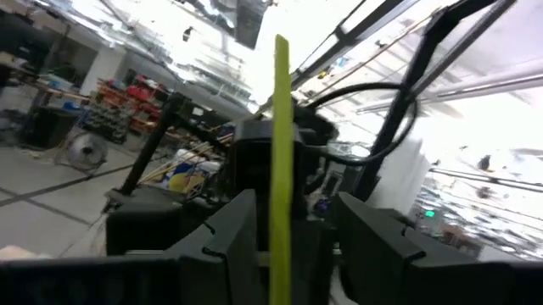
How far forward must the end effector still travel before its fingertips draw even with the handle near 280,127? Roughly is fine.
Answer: About 1 centimetre.
